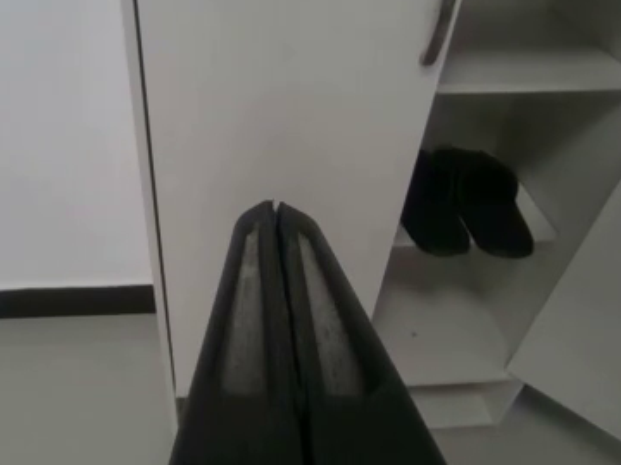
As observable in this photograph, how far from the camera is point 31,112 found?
72.4 centimetres

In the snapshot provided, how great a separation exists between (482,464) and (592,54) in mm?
611

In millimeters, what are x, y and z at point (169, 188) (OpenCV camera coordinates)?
(-127, -40, 500)

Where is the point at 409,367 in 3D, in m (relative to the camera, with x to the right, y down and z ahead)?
(0.142, 0.200, 0.855)

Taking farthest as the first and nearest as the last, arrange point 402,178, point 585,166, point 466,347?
point 466,347
point 585,166
point 402,178

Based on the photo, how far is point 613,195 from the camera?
2.139ft

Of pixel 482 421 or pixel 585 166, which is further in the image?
pixel 482 421

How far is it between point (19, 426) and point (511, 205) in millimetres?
798

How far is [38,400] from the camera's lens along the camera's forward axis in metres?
0.867

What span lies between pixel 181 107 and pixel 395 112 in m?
0.184

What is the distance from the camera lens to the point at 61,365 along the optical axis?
914 mm

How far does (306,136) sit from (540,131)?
437mm

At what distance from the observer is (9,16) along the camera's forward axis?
0.642m

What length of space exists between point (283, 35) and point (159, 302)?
30.9 cm

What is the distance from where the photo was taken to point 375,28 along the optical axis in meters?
0.449

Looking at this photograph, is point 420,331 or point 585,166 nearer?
point 585,166

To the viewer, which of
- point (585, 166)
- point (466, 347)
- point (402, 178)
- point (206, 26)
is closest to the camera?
point (206, 26)

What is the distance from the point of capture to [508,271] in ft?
2.930

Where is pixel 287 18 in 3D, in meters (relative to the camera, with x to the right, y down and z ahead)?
(-0.019, -0.160, 0.426)

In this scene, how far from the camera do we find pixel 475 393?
97.9 cm

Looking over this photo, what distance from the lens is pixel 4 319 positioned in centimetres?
95.3

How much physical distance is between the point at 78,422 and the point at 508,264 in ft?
2.327

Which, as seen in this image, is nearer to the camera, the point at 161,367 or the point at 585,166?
the point at 585,166
